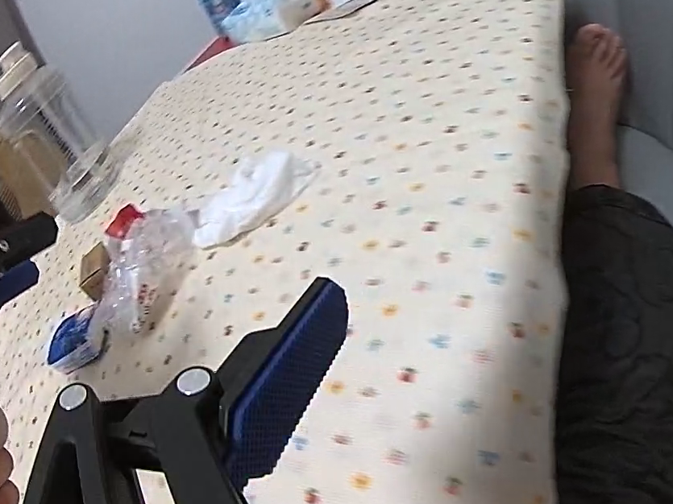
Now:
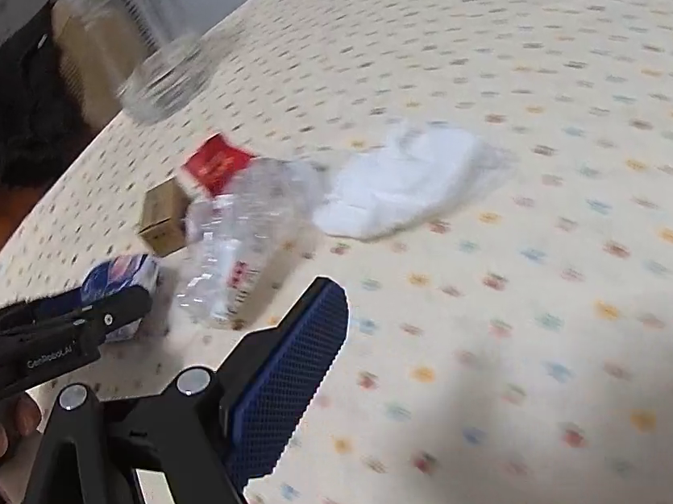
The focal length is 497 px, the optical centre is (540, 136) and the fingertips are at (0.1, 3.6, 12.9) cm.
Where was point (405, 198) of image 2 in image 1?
[245, 207]
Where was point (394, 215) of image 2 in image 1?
[239, 220]
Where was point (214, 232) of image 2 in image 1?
[123, 266]
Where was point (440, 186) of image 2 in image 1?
[266, 191]
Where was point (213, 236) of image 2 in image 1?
[122, 269]
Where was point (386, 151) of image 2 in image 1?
[235, 181]
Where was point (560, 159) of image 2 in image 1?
[350, 157]
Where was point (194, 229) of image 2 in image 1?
[114, 269]
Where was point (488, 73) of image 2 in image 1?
[310, 113]
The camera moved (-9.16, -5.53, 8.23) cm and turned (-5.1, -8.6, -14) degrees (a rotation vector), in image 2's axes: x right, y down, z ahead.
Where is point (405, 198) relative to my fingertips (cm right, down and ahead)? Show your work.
Match in image 1: (245, 207)
Lens distortion: significant, but it mostly cancels in the depth
Corrected for the turn = (245, 207) rotated by (5.1, 8.6, 14) degrees = (336, 100)
Disparity in y = 100 - 198 = -98 px
Pixels from centre = 100 - 136 = -36 px
Depth = (focal length * move down - pixels from centre * move ahead) / disparity = (497 * (-5.53) - (-36) * 8.23) / (-98) = (-2748.41 - (-296.28)) / (-98) = -2452.13 / (-98) = 25.0 cm
Right of the camera: about -7.0 cm
Down from the camera: about 3.2 cm
Offset = (right, down, depth) - fingertips = (-7.0, 3.2, 25.0) - (0.1, 3.6, 12.9) = (-7.1, -0.4, 12.1) cm
Between the fingers? no
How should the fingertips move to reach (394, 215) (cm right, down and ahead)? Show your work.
Match in image 1: (239, 220)
Lens distortion: significant, but it mostly cancels in the depth
Corrected for the turn = (239, 220) rotated by (5.1, 8.6, 14) degrees = (329, 110)
Disparity in y = 110 - 215 = -105 px
Pixels from centre = 110 - 136 = -26 px
Depth = (focal length * move down - pixels from centre * move ahead) / disparity = (497 * (-5.53) - (-26) * 8.23) / (-105) = (-2748.41 - (-213.98)) / (-105) = -2534.43 / (-105) = 24.1 cm
Right of the camera: about -7.4 cm
Down from the camera: about 4.0 cm
Offset = (right, down, depth) - fingertips = (-7.4, 4.0, 24.1) - (0.1, 3.6, 12.9) = (-7.5, 0.4, 11.2) cm
Between the fingers? no
